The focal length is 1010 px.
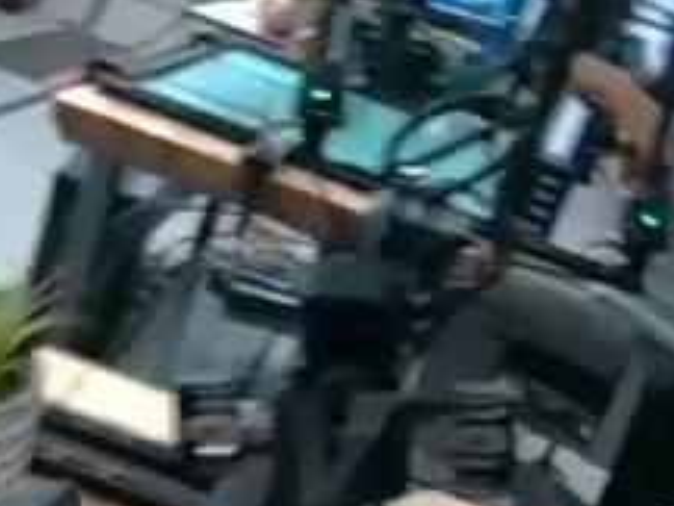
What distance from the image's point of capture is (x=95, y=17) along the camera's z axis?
5.661 m

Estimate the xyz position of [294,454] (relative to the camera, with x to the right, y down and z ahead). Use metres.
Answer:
(-0.023, 0.113, 0.558)

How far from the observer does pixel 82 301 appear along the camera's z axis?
200.6 centimetres

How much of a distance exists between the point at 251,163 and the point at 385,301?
1219mm

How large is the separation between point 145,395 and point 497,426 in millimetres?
408

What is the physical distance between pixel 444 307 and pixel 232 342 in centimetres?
208.8

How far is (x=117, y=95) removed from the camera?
187.9cm

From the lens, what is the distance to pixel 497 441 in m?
0.533

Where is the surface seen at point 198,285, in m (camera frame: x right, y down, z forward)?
(-0.380, 0.096, 2.823)

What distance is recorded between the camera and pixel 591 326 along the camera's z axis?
6.514 feet

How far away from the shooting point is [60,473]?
72.6cm

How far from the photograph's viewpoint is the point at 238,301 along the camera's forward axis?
8.835 feet

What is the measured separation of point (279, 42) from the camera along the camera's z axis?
2229 mm

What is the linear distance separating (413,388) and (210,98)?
152.8 centimetres

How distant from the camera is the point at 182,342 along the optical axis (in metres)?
2.519

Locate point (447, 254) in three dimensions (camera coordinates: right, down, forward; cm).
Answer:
(6.3, 0.2, 57.4)
